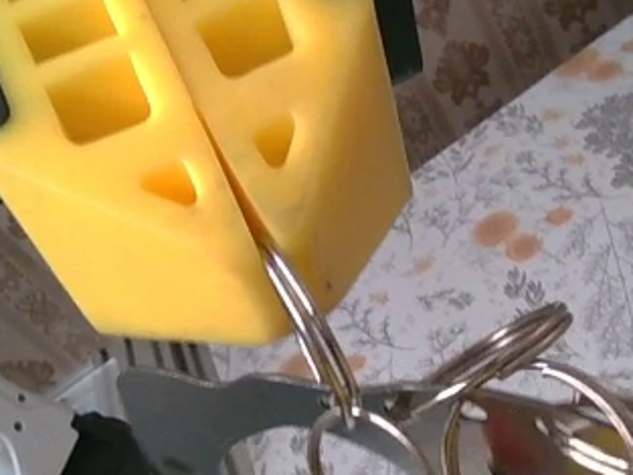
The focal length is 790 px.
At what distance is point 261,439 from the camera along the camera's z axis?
628mm

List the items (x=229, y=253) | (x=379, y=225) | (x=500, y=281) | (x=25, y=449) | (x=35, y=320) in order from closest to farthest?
(x=229, y=253)
(x=379, y=225)
(x=25, y=449)
(x=500, y=281)
(x=35, y=320)

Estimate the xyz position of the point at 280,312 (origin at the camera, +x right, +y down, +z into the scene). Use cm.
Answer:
(-0.4, 0.8, 8.9)

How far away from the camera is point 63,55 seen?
96 millimetres

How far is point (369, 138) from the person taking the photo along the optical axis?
98mm

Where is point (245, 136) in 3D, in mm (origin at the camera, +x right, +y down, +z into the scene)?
(-8, -11, 88)

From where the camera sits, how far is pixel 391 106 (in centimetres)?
10.3

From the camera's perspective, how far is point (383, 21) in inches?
6.20

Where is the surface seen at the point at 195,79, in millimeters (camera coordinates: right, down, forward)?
(-14, -18, 92)

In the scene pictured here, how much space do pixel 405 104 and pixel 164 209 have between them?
76.7 centimetres

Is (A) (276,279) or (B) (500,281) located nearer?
(A) (276,279)

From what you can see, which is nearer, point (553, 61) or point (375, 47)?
point (375, 47)

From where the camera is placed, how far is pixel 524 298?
584 mm

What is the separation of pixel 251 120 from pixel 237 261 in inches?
0.65

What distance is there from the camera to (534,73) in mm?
862

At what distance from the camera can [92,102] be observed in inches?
3.77

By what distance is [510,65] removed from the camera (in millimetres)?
850

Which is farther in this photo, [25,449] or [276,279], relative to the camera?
[25,449]

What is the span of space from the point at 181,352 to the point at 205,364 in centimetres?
4.5

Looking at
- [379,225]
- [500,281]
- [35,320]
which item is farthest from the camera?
[35,320]

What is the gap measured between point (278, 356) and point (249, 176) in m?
0.608

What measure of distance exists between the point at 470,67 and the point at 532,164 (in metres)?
0.187
